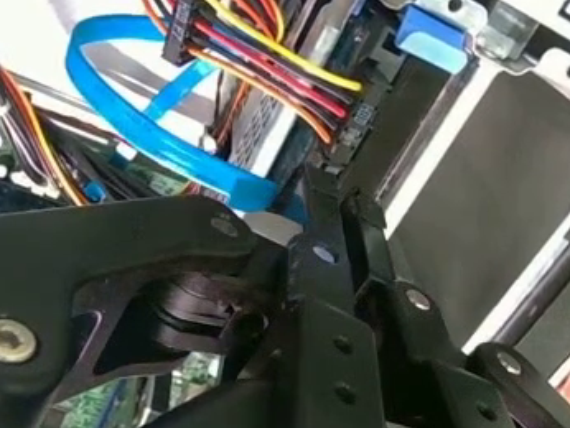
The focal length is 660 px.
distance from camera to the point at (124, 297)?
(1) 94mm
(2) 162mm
1
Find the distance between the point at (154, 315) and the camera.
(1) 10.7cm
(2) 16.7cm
1
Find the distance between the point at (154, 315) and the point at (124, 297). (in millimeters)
14mm
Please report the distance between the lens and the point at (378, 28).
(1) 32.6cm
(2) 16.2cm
2
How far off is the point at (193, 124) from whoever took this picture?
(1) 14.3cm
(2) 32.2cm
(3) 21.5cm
2
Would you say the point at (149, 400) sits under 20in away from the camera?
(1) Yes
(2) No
1
